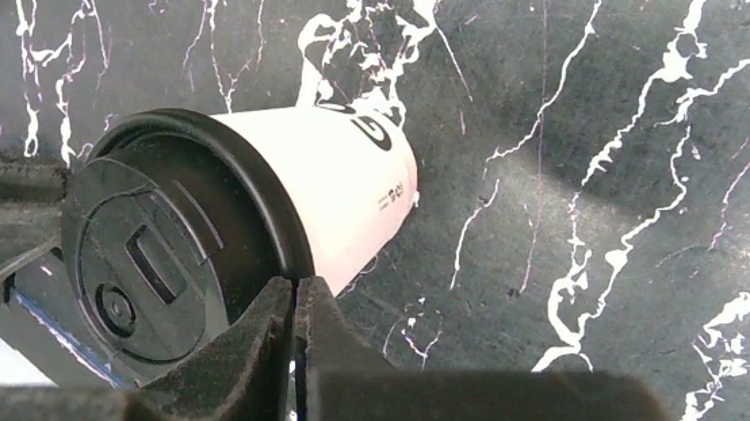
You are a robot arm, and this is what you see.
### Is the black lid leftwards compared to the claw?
Yes.

